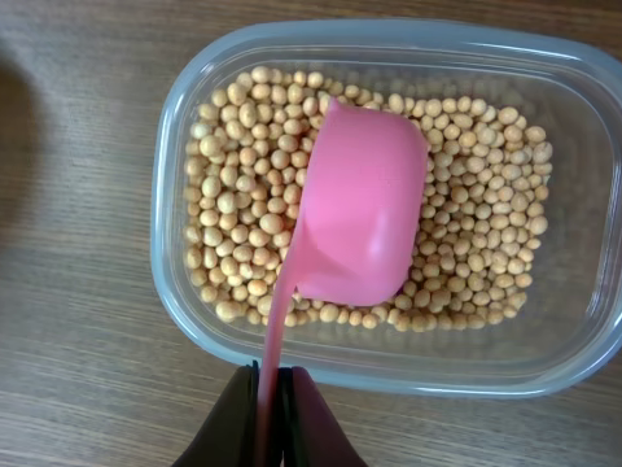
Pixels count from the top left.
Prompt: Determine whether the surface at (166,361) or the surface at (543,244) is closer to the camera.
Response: The surface at (543,244)

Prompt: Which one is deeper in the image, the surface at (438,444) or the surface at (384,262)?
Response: The surface at (438,444)

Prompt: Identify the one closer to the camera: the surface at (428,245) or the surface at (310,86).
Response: The surface at (310,86)

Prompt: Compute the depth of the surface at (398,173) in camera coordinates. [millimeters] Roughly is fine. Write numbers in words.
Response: One hundred thirty-one millimetres

